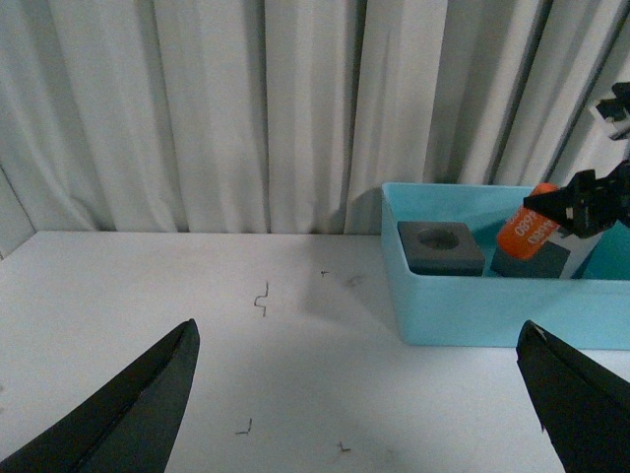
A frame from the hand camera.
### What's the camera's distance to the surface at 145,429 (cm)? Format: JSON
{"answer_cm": 7.5}

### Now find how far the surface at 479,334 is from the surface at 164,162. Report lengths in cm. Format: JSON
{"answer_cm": 48.5}

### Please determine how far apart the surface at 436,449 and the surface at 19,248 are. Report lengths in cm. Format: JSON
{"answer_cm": 64.6}

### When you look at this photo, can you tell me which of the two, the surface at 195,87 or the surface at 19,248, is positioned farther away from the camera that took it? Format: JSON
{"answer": "surface at 19,248"}

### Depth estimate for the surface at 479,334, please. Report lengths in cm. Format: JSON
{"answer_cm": 43.1}

